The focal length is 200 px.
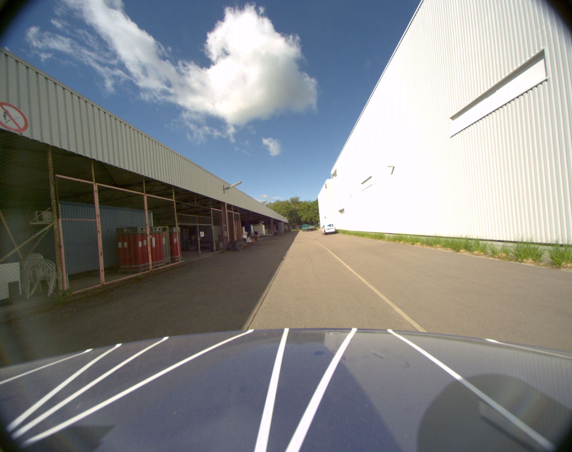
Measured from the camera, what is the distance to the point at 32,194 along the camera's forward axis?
1202 centimetres

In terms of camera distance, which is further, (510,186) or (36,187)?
(36,187)

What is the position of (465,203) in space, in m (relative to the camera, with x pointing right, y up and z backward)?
(9.00, 1.26, -10.12)

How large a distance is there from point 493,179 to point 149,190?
20058 mm

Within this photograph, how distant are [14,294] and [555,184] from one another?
15.6 m

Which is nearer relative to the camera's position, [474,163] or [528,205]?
[528,205]

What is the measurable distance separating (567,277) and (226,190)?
16543 mm

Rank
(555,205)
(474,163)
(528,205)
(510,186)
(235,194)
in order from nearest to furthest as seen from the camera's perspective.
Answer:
(555,205) → (528,205) → (510,186) → (474,163) → (235,194)

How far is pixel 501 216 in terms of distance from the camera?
8387 millimetres

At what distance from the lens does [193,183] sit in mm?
11421

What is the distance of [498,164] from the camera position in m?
8.33

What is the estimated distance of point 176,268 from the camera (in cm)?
946

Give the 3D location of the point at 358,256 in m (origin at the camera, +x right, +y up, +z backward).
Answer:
(3.62, -1.42, -10.19)

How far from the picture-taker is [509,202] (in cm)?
803

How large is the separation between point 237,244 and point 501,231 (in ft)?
49.0

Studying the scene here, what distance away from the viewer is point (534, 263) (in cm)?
527

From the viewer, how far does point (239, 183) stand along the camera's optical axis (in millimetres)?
15716

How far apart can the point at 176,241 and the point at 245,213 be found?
3027 centimetres

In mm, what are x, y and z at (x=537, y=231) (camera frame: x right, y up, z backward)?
(8905, -116, -7141)

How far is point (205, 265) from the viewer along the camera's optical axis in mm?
10183

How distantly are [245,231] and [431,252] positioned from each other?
2308 cm

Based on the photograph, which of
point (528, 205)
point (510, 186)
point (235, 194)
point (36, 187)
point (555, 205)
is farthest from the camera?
point (235, 194)

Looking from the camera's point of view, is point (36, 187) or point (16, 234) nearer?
point (16, 234)
